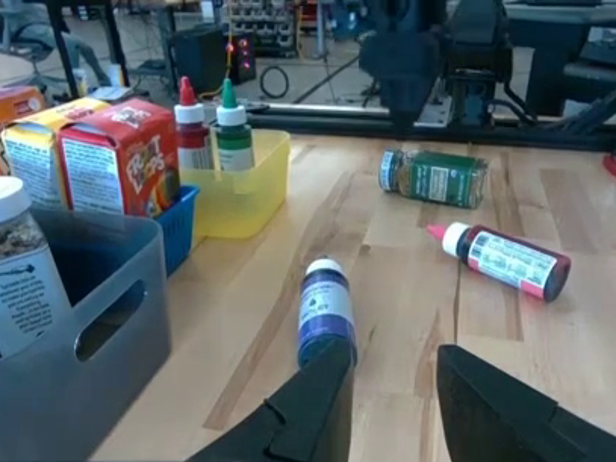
Input: What's the horizontal offset of the purple bottle from the tool tip in this view? A rough figure will do.
Output: left 3 cm
Input: What's the depth to the purple bottle? A rough figure will do.
Output: 29 cm
